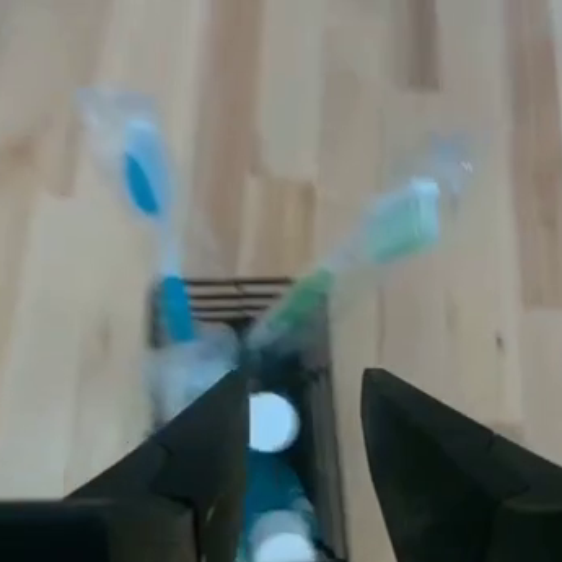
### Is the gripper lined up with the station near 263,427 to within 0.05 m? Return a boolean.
false

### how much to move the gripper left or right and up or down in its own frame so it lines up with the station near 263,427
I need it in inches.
left 0.4 in / down 2.4 in

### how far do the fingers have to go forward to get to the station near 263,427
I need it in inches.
3.1 in

